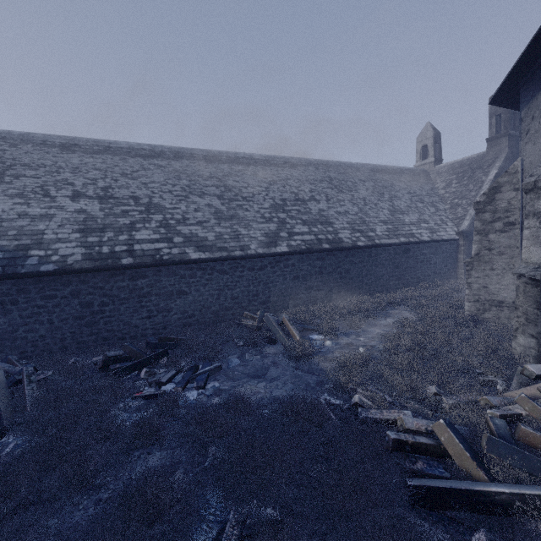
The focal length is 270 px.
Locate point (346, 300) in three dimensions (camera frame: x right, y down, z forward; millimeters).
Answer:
(3505, 1390, 12531)

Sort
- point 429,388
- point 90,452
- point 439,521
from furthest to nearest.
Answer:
point 429,388
point 90,452
point 439,521

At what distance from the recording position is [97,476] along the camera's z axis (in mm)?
3578

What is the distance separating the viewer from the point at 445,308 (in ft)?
32.9

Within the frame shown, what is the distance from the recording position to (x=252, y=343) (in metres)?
8.38

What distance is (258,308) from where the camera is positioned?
10.9 m

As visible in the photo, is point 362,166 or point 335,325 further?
point 362,166

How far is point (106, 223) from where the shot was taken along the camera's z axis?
380 inches

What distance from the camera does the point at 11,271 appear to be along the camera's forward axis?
24.4 feet

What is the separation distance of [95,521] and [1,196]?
11.1m

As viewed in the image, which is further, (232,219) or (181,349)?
(232,219)

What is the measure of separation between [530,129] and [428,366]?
733cm

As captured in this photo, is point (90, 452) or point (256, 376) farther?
point (256, 376)

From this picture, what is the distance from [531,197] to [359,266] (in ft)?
25.4

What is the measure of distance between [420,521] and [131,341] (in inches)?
345

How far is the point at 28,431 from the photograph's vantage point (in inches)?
182

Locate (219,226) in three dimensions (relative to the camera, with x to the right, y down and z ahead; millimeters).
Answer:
(-2133, -1851, 11281)

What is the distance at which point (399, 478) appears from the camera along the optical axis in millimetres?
3066

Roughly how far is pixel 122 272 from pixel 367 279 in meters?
10.7

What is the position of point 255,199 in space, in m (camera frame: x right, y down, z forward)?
(-0.75, -3.61, 13.66)

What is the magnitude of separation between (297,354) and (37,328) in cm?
757

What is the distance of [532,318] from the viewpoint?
5508mm

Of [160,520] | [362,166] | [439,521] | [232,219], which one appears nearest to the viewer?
[439,521]
